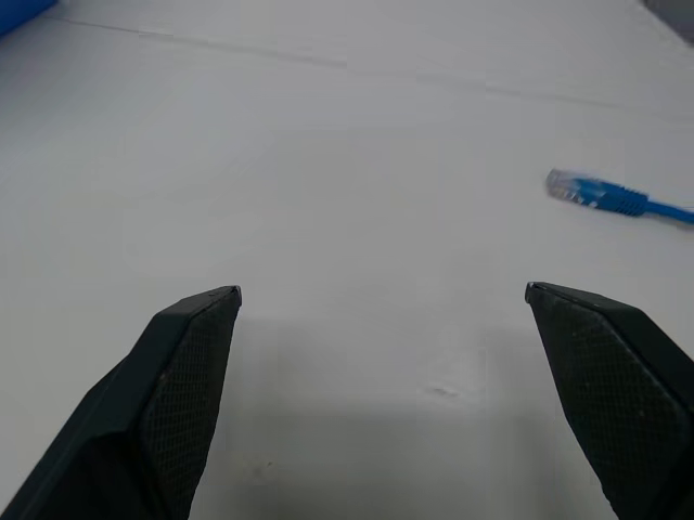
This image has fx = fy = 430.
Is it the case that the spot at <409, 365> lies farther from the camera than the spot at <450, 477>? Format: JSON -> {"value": true}
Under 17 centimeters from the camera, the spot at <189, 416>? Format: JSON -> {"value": true}
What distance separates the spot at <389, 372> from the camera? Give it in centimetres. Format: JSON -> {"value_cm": 12.9}
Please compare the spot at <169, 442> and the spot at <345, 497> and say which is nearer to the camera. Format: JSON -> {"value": "spot at <169, 442>"}
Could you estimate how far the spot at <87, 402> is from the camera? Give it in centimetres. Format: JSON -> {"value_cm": 6.0}
